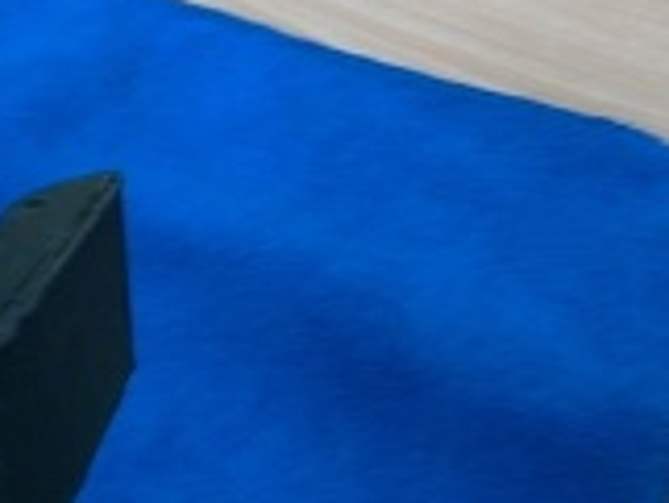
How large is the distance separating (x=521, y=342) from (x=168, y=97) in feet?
0.342

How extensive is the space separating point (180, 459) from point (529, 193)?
9.1cm

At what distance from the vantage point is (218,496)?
173 millimetres

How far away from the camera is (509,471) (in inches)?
6.62

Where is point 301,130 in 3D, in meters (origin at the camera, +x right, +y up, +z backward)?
(-0.008, 0.029, -0.213)

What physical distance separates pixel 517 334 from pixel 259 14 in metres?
0.114

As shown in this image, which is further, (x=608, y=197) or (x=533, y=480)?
(x=608, y=197)

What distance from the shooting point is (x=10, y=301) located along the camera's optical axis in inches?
2.84

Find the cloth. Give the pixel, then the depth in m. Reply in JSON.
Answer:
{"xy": [272, 293], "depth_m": 0.190}

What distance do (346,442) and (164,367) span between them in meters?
0.040

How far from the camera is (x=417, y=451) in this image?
0.563ft

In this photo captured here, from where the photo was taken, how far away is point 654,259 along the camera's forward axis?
0.607 ft

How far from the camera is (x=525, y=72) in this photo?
0.223 metres

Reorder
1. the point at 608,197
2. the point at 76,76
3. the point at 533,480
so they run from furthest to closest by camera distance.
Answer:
the point at 76,76, the point at 608,197, the point at 533,480

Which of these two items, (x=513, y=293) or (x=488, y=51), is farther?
(x=488, y=51)

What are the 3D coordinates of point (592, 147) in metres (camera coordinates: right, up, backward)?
(0.059, 0.024, -0.203)

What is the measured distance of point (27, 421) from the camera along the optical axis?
0.073 m

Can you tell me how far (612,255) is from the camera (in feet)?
0.611
